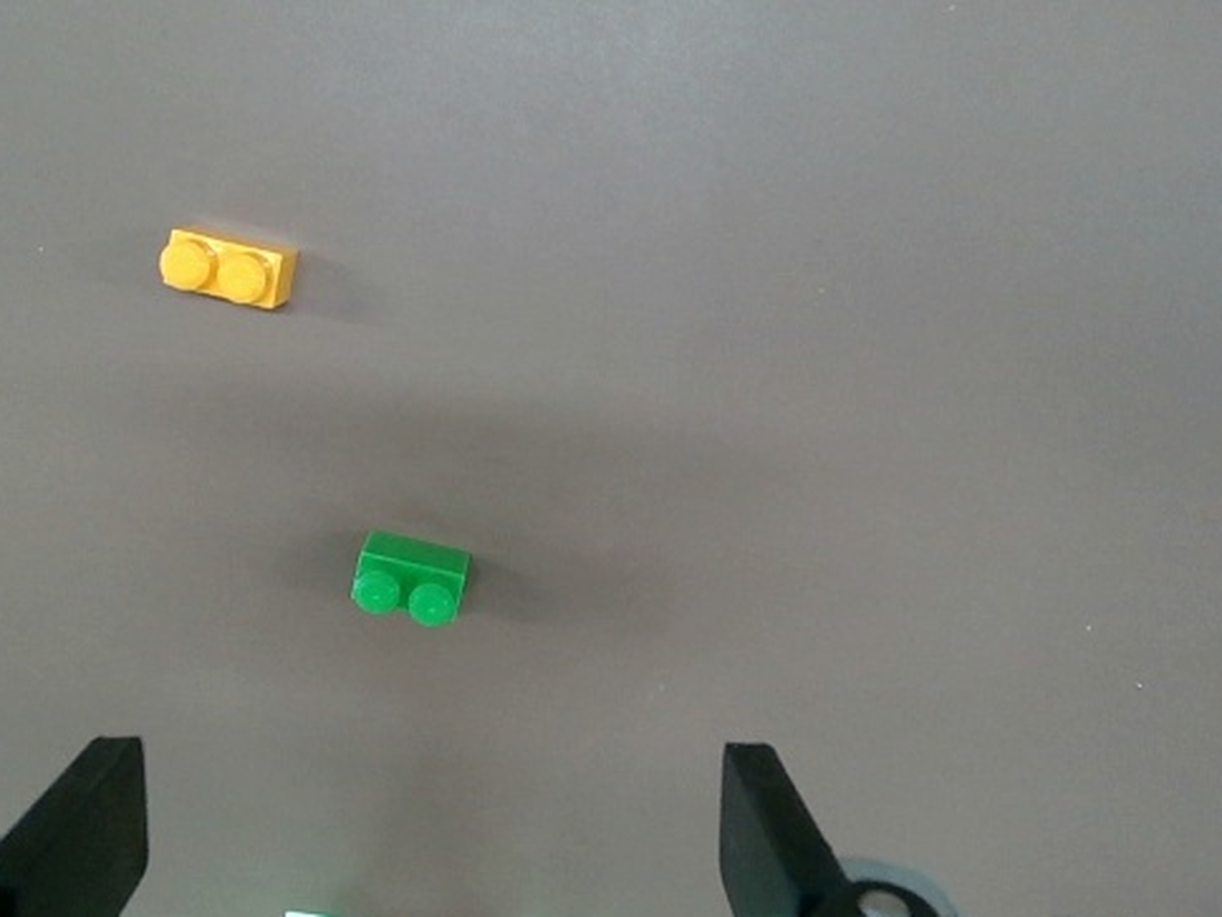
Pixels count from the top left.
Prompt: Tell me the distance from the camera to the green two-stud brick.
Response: 565 mm.

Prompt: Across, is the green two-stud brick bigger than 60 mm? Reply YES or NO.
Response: NO.

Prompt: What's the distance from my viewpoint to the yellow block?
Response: 527 mm.

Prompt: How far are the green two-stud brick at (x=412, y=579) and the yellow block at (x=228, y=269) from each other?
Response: 203 mm.

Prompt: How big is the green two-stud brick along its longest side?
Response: 63 mm.

